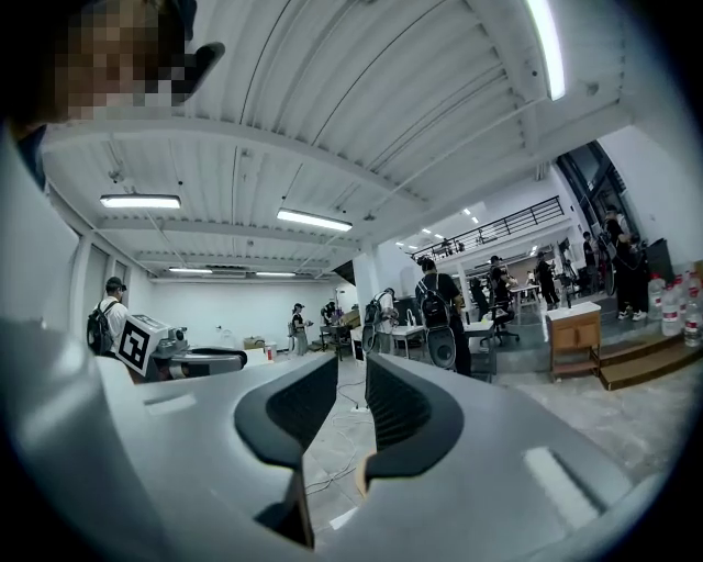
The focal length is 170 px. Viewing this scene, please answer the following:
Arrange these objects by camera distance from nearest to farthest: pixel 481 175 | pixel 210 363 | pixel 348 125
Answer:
pixel 210 363, pixel 348 125, pixel 481 175

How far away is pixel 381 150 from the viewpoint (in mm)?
1596

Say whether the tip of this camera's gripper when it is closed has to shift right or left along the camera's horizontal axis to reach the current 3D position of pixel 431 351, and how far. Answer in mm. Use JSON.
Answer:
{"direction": "right", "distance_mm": 942}

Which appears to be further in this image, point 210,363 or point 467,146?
point 467,146

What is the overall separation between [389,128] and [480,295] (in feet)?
9.206

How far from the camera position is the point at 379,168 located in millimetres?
1864

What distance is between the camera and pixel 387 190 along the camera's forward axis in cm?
201.6

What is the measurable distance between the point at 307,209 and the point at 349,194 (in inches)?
29.18

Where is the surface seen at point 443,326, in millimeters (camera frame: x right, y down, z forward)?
(1004, 539, 1611)

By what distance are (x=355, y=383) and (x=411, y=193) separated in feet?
10.745

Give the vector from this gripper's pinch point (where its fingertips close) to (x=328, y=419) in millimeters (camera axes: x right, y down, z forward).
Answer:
(-239, 1623, 1468)

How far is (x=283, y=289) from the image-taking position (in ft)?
17.488

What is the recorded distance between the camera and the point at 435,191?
7.820 feet

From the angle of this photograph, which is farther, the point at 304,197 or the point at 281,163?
the point at 304,197

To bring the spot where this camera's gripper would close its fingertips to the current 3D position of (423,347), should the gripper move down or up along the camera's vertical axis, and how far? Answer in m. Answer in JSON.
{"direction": "down", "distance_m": 1.322}

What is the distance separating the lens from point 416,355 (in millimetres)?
2855

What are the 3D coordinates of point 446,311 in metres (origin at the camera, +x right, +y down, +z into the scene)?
(1.034, 0.371, 1.614)

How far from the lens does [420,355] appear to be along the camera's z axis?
2806 millimetres

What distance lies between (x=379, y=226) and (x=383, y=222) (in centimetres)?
19.2

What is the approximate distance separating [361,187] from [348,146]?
731mm

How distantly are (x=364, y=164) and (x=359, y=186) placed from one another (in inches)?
16.22

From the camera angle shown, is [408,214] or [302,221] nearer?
[302,221]

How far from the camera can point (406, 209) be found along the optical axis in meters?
2.856

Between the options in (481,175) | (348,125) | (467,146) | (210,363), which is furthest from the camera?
(481,175)

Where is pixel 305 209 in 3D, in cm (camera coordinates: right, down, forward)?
(-72.0, -110.4, 254.8)

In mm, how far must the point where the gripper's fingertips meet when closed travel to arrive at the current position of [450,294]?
1962

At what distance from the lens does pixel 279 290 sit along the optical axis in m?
5.289
